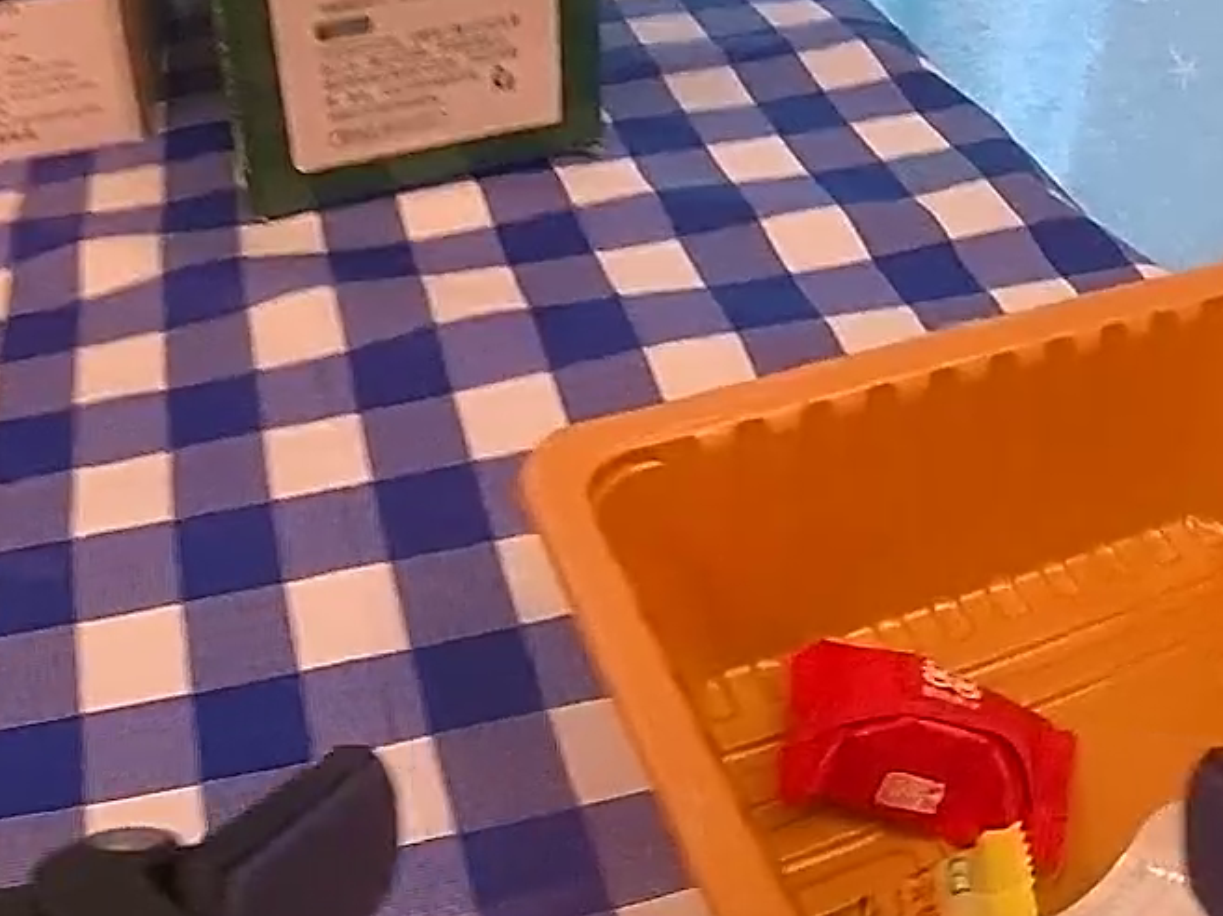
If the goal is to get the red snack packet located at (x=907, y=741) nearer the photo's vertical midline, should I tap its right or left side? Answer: right
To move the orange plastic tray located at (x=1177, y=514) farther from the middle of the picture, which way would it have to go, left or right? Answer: right
